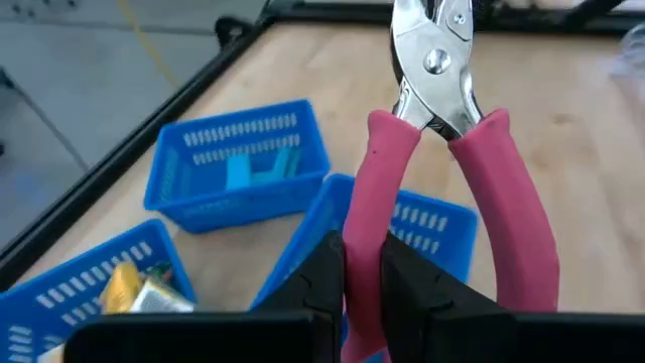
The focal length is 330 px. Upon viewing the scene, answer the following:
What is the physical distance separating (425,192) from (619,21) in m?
0.460

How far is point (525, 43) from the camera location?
19.73 inches

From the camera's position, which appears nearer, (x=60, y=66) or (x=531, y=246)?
(x=531, y=246)

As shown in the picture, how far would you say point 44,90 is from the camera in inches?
96.33

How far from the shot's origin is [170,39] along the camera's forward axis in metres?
2.890

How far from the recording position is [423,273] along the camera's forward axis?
0.242 feet

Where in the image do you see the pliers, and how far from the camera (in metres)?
(494, 156), 0.094 metres

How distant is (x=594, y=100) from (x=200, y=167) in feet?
1.558

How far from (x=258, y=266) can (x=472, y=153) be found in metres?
0.225

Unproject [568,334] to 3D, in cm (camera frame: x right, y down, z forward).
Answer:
(2.6, 1.6, 3.5)

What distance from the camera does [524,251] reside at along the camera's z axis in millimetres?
90

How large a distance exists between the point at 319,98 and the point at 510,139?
37.0cm

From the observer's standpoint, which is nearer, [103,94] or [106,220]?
[106,220]

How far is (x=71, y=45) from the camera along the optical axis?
298.5cm

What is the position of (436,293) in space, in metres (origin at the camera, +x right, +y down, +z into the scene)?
(0.022, 0.021, 0.064)

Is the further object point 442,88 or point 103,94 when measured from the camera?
point 103,94

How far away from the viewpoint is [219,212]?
0.931ft

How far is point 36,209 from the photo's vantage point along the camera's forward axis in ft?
5.264
